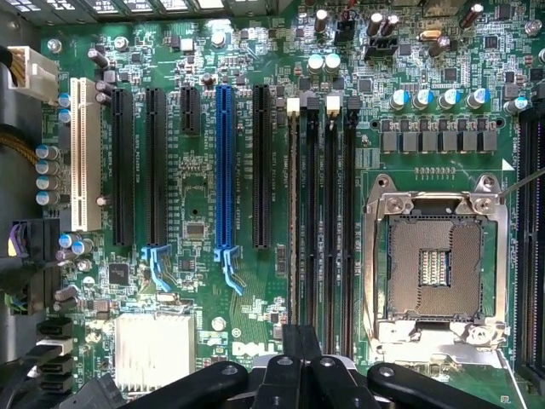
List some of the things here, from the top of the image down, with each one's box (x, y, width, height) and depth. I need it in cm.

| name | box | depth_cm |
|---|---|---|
| cylindrical capacitor | [459, 3, 25, 26] | 17.0 |
| cylindrical capacitor | [314, 9, 14, 24] | 17.7 |
| cylindrical capacitor | [366, 13, 18, 24] | 17.5 |
| cylindrical capacitor | [381, 14, 19, 23] | 17.4 |
| cylindrical capacitor | [428, 36, 22, 21] | 17.3 |
| cylindrical capacitor | [88, 48, 22, 20] | 19.3 |
| cylindrical capacitor | [324, 53, 17, 22] | 18.0 |
| white expansion slot | [70, 78, 31, 154] | 18.6 |
| black expansion slot | [253, 85, 19, 164] | 18.4 |
| blue expansion slot | [214, 85, 29, 210] | 18.4 |
| black expansion slot | [145, 88, 23, 157] | 19.0 |
| cylindrical capacitor | [467, 88, 23, 21] | 17.5 |
| black expansion slot | [112, 89, 23, 157] | 19.3 |
| cylindrical capacitor | [389, 89, 21, 22] | 17.8 |
| cylindrical capacitor | [438, 89, 23, 21] | 17.6 |
| cylindrical capacitor | [412, 89, 21, 21] | 17.7 |
| cylindrical capacitor | [503, 97, 26, 18] | 17.7 |
| cylindrical capacitor | [35, 159, 25, 16] | 19.5 |
| cylindrical capacitor | [36, 176, 24, 14] | 19.5 |
| cylindrical capacitor | [54, 285, 25, 17] | 20.1 |

